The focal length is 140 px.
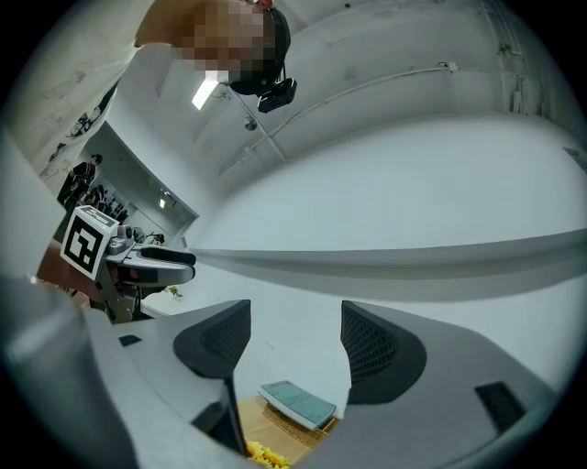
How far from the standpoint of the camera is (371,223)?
547 mm

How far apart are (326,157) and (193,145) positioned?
3.007 metres

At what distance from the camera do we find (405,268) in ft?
1.596

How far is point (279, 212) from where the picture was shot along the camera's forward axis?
3.461 feet

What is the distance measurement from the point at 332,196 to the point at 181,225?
280.55 inches

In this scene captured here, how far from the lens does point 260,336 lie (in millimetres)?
662

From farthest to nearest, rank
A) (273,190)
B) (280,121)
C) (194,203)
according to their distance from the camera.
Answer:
(194,203) > (280,121) > (273,190)

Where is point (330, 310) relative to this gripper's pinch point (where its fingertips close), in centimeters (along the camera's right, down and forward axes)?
(17.4, 29.5, 46.6)

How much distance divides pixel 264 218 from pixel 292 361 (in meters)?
0.978

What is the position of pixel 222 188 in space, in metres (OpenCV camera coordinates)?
(-1.667, -1.058, 2.958)

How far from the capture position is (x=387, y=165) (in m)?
0.702

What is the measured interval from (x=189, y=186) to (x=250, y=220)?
7.153ft

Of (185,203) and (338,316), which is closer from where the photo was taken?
(338,316)

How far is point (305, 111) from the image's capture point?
1276mm

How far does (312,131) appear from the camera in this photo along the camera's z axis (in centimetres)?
154.0

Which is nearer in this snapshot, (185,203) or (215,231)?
(215,231)

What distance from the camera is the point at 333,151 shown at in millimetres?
1252

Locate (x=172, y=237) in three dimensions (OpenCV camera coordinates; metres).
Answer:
(-5.428, 0.195, 5.085)

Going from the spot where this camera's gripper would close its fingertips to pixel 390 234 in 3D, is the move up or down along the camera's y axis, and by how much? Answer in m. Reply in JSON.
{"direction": "up", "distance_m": 0.047}

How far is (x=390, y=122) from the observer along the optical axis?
1048mm

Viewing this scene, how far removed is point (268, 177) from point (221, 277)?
4.782 ft

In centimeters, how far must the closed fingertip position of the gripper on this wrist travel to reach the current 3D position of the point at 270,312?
75.6

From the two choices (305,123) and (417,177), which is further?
(305,123)

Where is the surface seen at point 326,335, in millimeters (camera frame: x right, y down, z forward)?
(142, 439, 508)

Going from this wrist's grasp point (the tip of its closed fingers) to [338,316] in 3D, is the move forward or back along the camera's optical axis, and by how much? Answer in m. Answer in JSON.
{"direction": "forward", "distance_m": 0.429}

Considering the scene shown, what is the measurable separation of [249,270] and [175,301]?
48.63 inches

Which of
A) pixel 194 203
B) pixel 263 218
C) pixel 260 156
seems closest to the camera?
pixel 263 218
